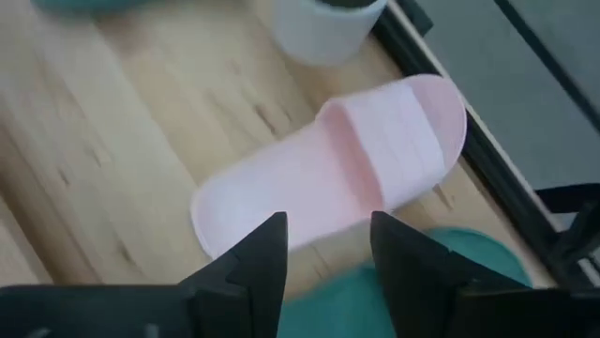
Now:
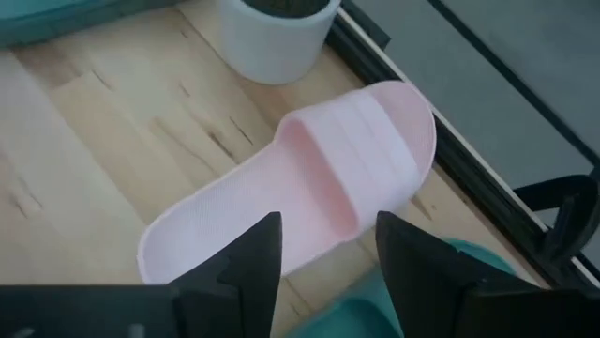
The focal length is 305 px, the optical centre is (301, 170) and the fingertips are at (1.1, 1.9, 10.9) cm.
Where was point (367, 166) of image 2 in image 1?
[398, 154]
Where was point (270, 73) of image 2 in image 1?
[316, 57]
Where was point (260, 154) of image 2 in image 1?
[299, 132]
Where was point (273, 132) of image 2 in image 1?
[314, 113]
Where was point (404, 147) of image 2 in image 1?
[434, 141]
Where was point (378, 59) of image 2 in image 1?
[418, 50]
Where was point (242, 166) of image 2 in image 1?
[282, 143]
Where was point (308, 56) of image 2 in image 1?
[353, 44]
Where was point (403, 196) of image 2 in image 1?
[426, 184]
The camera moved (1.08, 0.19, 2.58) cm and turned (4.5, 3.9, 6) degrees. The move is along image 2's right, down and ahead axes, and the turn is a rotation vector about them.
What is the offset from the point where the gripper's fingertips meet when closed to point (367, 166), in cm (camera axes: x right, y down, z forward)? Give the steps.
In image 1: (398, 154)
Lens distortion: small
Corrected for the turn = (398, 154) rotated by (-4.5, -3.9, -6) degrees = (375, 169)
Shift in x = 375 - 367 = 8 px, too small to triangulate
Depth ≈ 20.2 cm
Right of the camera = (x - centre x) * depth / focal length = (367 - 301) * 20.2 / 305 = 4.4 cm
Down from the camera = (y - centre y) * depth / focal length = (166 - 170) * 20.2 / 305 = -0.3 cm
From the fingertips = (right, down, depth) - fingertips = (4.4, -0.3, 20.2) - (1.1, 1.9, 10.9) = (3.3, -2.2, 9.3) cm
Between the fingers? no
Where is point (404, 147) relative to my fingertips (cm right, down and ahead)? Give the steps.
In image 1: (434, 141)
Lens distortion: small
Corrected for the turn = (434, 141) rotated by (-4.5, -3.9, -6) degrees = (407, 153)
Shift in y = 153 - 147 = 6 px, too small to triangulate
Depth ≈ 22.1 cm
Right of the camera = (x - centre x) * depth / focal length = (404 - 301) * 22.1 / 305 = 7.5 cm
Down from the camera = (y - centre y) * depth / focal length = (147 - 170) * 22.1 / 305 = -1.7 cm
From the fingertips = (right, down, depth) - fingertips = (7.5, -1.7, 22.1) - (1.1, 1.9, 10.9) = (6.4, -3.6, 11.2) cm
Between the fingers? no
